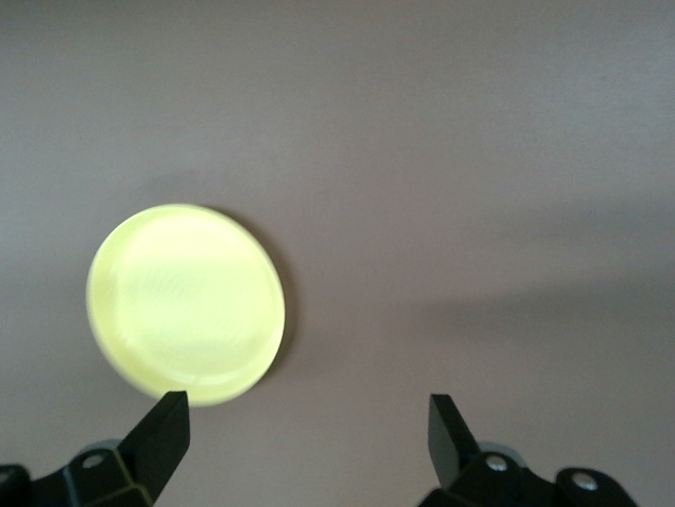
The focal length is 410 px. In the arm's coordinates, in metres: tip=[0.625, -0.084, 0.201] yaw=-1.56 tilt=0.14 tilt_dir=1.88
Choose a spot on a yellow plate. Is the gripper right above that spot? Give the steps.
Yellow plate: at (186, 295)
Spot straight below the gripper: (355, 287)
Error right in the picture ≈ -0.156 m
Error up in the picture ≈ -0.009 m
Picture right, in the arm's axes = (cos(yaw), sin(yaw)) = (cos(-1.56), sin(-1.56)) = (0.011, -1.000)
Picture up, in the arm's axes = (-sin(yaw), cos(yaw)) = (1.000, 0.011)
Move = error right × picture right + error up × picture up = -0.156 × (0.011, -1.000) + (-0.009) × (1.000, 0.011) = (-0.011, 0.156) m
Target = tip + move = (0.625, -0.084) + (-0.011, 0.156) = (0.614, 0.072) m
Length of the move = √((-0.011)² + 0.156²) = 0.156 m
Lined up (within 0.02 m)? 0.156 ≥ 0.02, so no
